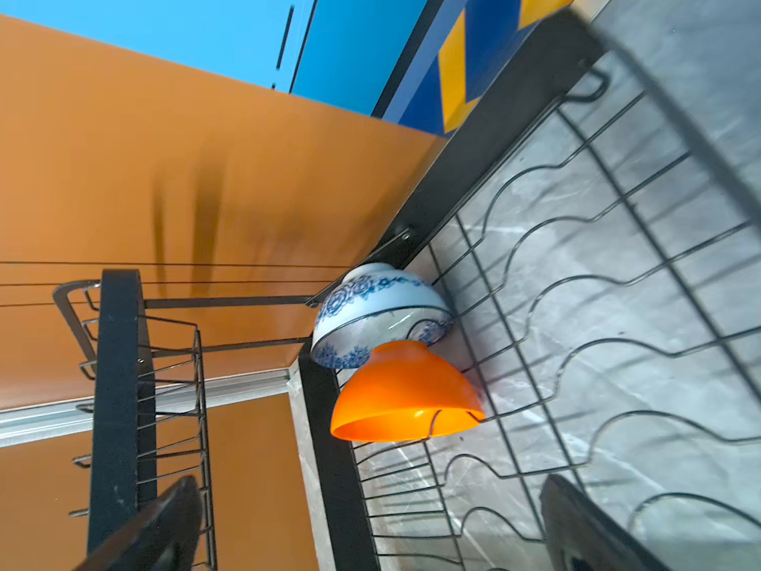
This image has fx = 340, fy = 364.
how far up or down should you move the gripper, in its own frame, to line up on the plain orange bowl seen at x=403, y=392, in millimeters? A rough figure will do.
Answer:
down: 59 millimetres
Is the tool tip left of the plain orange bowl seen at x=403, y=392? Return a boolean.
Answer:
true
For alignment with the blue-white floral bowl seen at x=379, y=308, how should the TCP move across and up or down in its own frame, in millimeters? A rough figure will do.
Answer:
right: 9 millimetres / down: 21 millimetres
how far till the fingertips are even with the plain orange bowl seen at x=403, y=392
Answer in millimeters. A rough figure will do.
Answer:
106 millimetres
